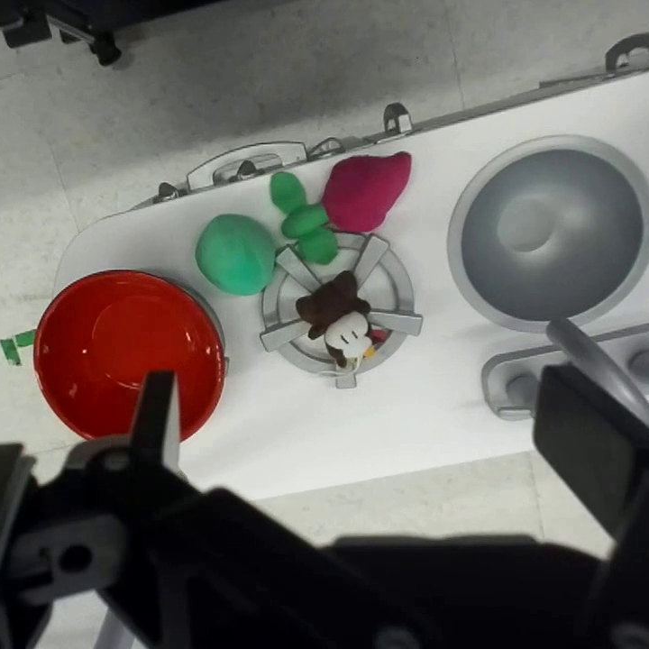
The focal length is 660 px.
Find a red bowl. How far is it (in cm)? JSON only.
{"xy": [115, 343], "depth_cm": 59.9}
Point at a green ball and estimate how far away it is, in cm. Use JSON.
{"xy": [236, 254], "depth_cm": 52.9}
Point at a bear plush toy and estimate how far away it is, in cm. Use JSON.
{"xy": [333, 301], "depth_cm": 55.7}
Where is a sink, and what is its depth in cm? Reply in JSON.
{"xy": [553, 234], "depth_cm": 56.7}
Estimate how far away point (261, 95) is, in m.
0.993
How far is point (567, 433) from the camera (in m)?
0.147
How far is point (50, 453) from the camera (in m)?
1.203
